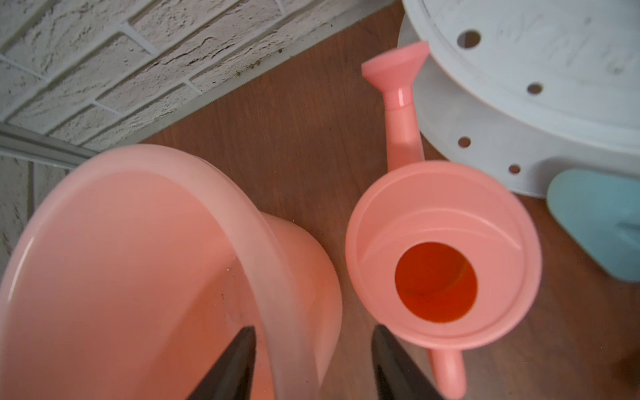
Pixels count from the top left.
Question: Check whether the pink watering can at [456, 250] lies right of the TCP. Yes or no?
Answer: Yes

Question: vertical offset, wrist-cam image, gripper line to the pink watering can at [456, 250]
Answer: Up 0.011 metres

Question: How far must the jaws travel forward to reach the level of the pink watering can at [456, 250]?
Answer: 0.038 metres

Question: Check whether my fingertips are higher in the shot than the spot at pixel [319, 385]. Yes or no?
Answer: Yes

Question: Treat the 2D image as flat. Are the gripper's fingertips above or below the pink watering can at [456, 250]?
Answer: Below

